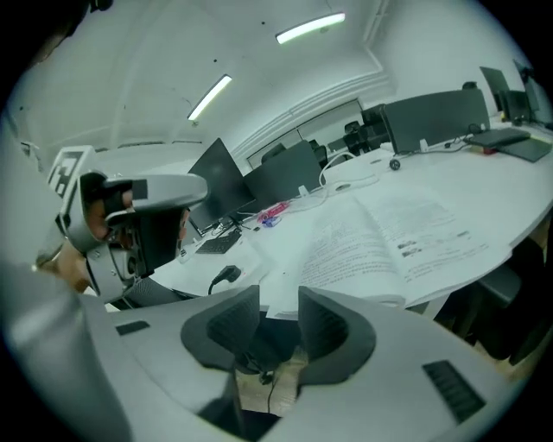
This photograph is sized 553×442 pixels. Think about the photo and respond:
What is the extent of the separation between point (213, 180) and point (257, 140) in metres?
3.135

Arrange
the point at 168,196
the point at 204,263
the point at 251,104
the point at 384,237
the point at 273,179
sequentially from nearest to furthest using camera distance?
the point at 168,196 < the point at 384,237 < the point at 204,263 < the point at 273,179 < the point at 251,104

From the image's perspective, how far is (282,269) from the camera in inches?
10.29

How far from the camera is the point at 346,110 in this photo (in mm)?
2473

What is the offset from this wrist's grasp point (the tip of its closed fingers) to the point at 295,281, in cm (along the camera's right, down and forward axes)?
(3.7, 5.1, 10.9)

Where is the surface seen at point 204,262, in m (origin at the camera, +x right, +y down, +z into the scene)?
(-0.350, 0.191, 0.551)

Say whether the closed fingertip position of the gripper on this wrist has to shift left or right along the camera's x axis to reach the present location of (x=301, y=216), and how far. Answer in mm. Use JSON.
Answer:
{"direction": "right", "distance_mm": 86}

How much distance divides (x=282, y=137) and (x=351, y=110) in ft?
6.388

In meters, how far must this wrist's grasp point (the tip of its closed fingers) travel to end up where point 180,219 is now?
0.119

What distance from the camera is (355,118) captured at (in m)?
2.498

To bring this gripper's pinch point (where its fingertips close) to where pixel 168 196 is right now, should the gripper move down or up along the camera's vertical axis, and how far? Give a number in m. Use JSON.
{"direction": "up", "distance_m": 0.076}

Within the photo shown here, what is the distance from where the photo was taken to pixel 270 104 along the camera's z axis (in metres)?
2.452

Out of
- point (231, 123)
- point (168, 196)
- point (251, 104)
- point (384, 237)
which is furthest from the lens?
point (231, 123)

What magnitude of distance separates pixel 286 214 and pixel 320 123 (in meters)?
3.566

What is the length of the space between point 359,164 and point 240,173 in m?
0.708

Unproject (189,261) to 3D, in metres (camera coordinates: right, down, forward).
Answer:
(-0.554, 0.242, 0.701)

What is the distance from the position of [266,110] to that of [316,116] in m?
1.287

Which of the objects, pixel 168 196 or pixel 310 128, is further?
pixel 310 128

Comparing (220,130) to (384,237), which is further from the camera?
(220,130)

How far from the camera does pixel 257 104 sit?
8.216ft

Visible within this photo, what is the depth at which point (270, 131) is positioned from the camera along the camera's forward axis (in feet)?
9.549

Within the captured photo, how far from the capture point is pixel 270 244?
1.271 feet

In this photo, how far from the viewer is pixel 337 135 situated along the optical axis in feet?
9.367

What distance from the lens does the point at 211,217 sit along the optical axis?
807mm

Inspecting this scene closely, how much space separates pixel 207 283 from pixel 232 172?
49.4 cm

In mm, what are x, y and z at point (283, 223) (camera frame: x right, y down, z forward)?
(19, 4, 493)

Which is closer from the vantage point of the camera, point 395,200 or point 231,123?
point 395,200
